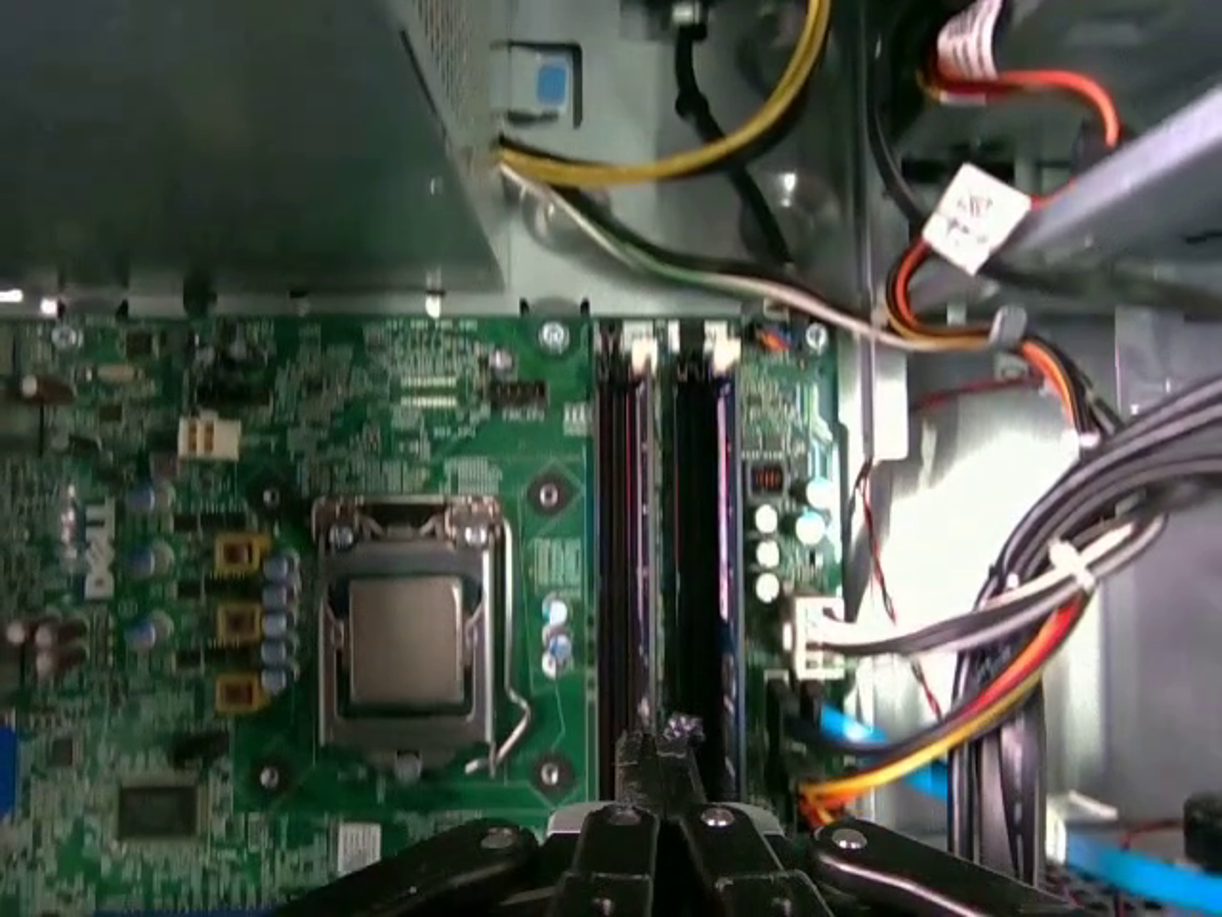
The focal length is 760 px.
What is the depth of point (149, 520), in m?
0.20
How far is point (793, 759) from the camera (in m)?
0.19
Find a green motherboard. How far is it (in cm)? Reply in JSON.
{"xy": [113, 574], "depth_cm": 20.3}
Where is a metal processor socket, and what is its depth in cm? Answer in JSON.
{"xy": [403, 640], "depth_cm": 19.8}
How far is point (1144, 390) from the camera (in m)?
0.17
